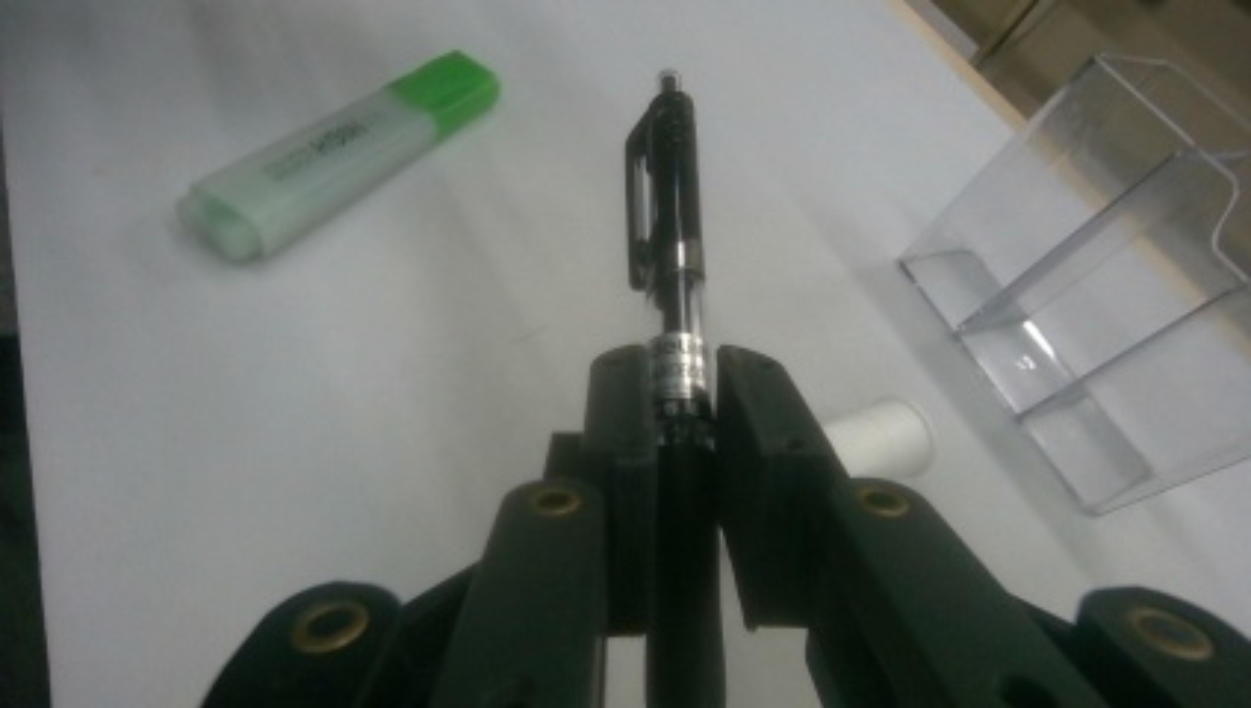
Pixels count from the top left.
The highlighter has a width of 0.025 m.
Looking at the pen and the organizer, what sits nearer the lens is the pen.
